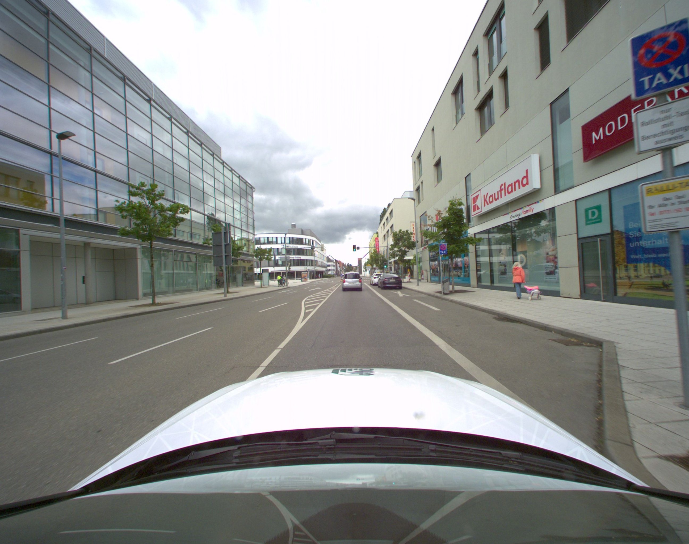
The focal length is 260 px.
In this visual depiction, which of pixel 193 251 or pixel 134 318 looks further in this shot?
pixel 193 251

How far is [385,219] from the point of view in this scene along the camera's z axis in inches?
2526

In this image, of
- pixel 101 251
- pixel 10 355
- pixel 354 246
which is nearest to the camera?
pixel 10 355

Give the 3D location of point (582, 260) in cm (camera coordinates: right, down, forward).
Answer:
(851, -36, 941)

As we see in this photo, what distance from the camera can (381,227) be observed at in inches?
2902

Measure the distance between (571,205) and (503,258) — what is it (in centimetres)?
719

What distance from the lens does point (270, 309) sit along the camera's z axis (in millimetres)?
11121

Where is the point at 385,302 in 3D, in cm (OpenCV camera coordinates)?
(178, 154, 1264)

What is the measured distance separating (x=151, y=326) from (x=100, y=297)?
15179 mm

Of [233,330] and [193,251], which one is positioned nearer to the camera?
[233,330]

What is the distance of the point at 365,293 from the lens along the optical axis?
59.2 feet

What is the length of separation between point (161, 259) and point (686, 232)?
96.1 feet

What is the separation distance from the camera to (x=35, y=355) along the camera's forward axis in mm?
5653

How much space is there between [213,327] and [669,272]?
12690 mm

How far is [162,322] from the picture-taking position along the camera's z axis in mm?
9403

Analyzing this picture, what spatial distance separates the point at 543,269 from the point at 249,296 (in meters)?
19.9

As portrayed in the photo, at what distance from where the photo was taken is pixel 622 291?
26.6 ft

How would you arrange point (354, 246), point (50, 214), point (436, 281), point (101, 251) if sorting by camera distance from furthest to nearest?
point (354, 246) → point (436, 281) → point (101, 251) → point (50, 214)

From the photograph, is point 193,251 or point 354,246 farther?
point 354,246

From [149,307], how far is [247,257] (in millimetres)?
23386

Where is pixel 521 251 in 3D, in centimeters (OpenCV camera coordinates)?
(1092, -119, 1637)

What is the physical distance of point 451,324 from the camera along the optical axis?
705cm

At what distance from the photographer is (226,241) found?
69.5 ft
